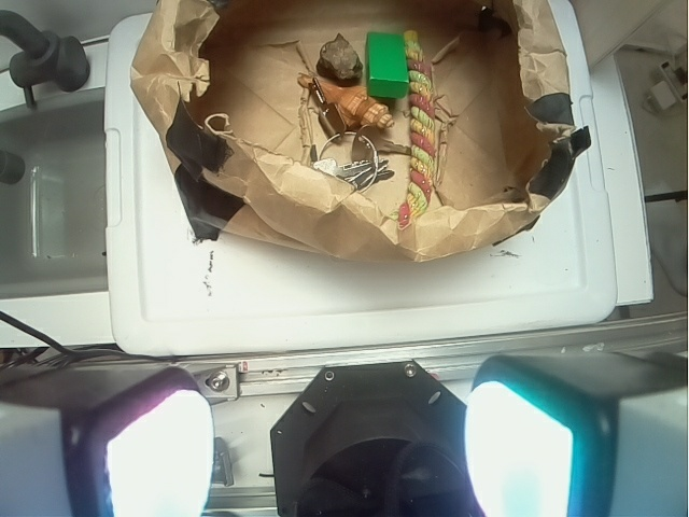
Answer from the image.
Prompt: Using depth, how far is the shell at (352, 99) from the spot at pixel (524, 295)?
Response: 203 millimetres

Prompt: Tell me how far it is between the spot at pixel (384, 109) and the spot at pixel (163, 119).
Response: 160 millimetres

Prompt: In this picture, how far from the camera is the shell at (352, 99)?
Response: 265 millimetres

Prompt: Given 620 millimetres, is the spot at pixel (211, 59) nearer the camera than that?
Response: yes

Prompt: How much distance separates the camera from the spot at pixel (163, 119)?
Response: 191 millimetres

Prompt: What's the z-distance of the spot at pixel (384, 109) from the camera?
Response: 268 millimetres

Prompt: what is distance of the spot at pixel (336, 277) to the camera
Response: 278 millimetres

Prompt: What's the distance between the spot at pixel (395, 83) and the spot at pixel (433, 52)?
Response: 61 millimetres

